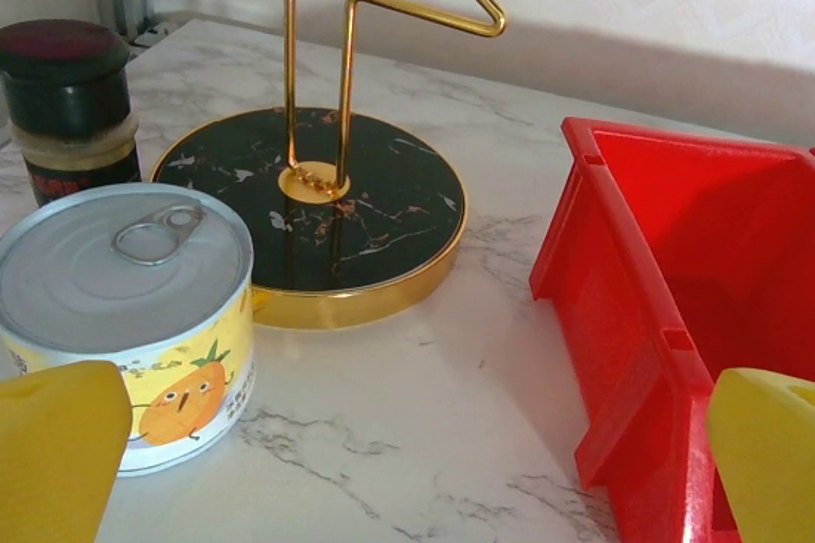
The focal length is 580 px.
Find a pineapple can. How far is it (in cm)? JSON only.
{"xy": [126, 292], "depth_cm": 16.5}
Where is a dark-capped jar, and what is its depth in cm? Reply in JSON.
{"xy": [67, 101], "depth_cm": 18.5}
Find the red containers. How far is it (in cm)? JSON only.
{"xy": [681, 278], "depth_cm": 29.9}
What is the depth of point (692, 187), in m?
0.267
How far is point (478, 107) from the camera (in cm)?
42.3
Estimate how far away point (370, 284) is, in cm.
24.0
